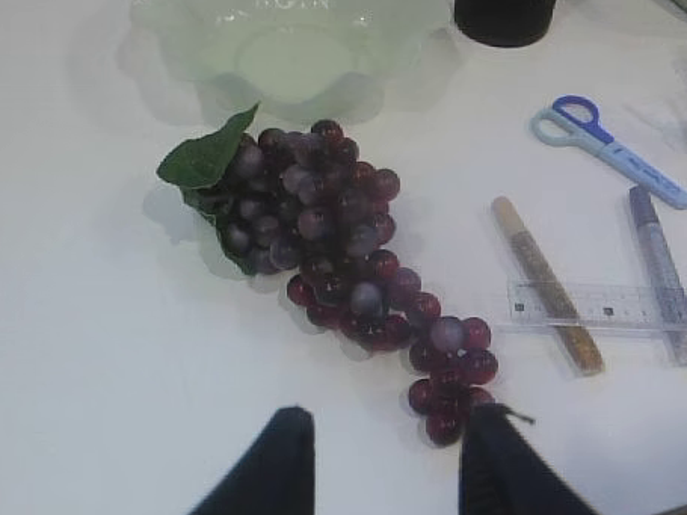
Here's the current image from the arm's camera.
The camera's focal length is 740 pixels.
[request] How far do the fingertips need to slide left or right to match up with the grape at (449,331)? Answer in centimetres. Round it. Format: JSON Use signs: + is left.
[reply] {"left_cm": -3}
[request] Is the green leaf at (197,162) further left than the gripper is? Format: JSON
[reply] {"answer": true}
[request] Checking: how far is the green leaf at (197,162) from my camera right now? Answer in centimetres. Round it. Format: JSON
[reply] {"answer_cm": 42}
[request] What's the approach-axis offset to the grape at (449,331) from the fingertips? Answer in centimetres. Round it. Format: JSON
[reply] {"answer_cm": 24}
